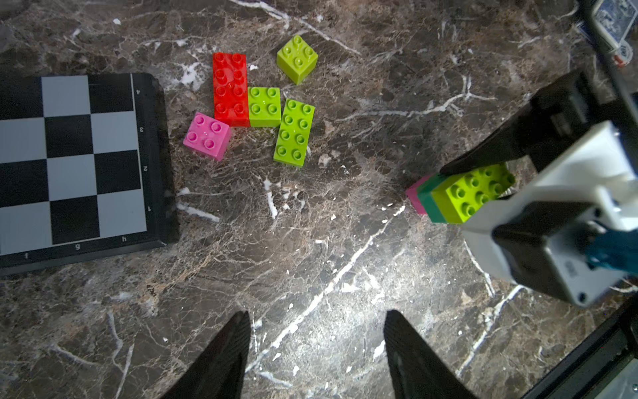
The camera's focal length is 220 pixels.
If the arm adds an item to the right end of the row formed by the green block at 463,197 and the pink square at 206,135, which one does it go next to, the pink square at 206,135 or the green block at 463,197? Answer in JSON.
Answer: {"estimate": "the green block"}
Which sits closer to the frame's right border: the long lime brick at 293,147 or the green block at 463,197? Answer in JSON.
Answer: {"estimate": "the green block"}
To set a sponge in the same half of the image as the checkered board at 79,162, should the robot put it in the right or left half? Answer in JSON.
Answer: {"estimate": "left"}
